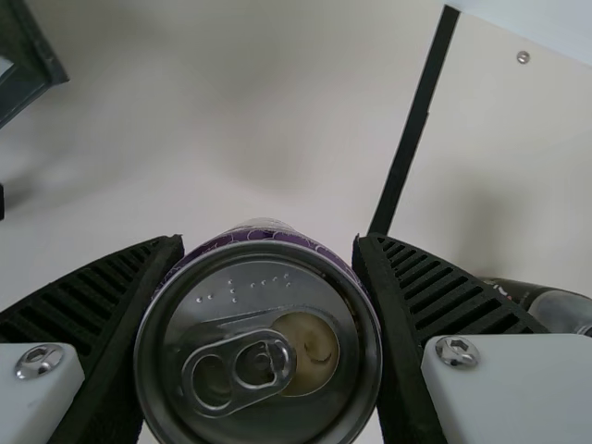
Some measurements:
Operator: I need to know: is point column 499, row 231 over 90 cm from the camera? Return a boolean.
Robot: False
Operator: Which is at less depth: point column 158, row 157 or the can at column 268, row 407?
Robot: can at column 268, row 407
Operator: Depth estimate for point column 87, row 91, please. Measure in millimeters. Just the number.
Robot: 337
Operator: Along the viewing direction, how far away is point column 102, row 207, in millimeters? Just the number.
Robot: 334
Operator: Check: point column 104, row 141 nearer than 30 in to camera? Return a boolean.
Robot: True
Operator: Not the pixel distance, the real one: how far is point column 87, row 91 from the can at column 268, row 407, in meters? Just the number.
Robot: 0.359
